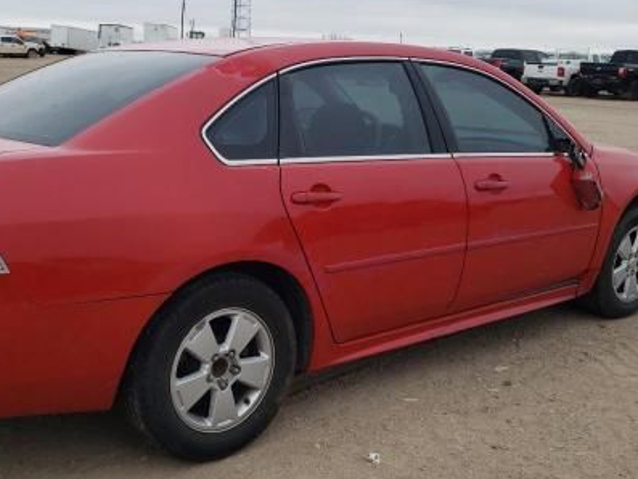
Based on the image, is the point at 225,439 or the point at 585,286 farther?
the point at 585,286

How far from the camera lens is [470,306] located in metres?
4.15

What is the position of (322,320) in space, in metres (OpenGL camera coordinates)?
(0.01, -0.31, -3.46)

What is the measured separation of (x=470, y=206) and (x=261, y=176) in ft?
3.72

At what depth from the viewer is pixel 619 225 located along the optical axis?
16.1 ft

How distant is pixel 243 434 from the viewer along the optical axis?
3.27m

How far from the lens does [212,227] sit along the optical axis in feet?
9.85

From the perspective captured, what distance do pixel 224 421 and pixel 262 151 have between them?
986 millimetres

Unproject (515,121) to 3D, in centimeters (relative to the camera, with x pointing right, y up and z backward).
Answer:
(94, 56, -437)

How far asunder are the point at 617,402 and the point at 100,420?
7.23ft

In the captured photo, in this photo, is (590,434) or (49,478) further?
(590,434)

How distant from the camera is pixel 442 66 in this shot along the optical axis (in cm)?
412

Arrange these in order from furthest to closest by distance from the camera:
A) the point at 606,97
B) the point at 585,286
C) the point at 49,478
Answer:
the point at 606,97
the point at 585,286
the point at 49,478

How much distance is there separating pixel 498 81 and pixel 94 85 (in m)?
1.97

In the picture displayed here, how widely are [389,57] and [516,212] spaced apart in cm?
93

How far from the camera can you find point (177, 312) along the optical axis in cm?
296

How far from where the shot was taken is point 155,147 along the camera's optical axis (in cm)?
297

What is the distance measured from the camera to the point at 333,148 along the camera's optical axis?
350 cm

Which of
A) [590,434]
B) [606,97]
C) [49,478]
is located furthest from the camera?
[606,97]

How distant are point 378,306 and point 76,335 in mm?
1355

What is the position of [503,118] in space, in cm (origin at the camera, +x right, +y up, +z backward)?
(87, 57, -432)

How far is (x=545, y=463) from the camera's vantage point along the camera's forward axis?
3.35 metres

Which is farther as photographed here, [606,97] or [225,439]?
[606,97]
